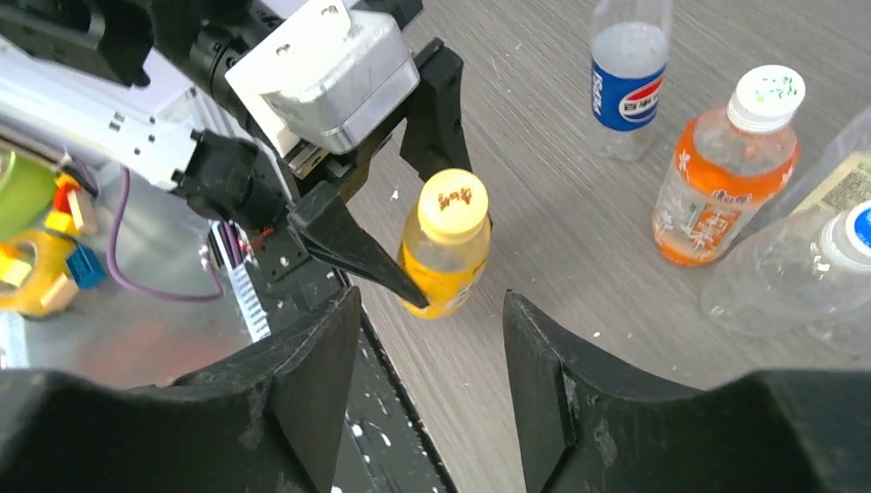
Query: If you scatter-plot the objects' pixel coordinates on matplotlib's default y-up axes without inverting them, which of the Pepsi bottle at pixel 630,36 or the orange-drink bottle at pixel 735,149 is plotted lower?
Result: the Pepsi bottle
Query: In a Ken Burns effect going from the orange-drink bottle at pixel 735,149 to the yellow cap at pixel 455,202, does the view drift left or right?
Result: left
Query: Were the yellow cap at pixel 455,202 swapped with the orange-drink bottle at pixel 735,149, would the yellow cap at pixel 455,202 move toward the right side of the frame?
Result: yes
Query: With one ping from a sonar on the camera, would it pick up the echo off the Pepsi bottle at pixel 630,36 before the one off the yellow cap at pixel 455,202?
Result: no
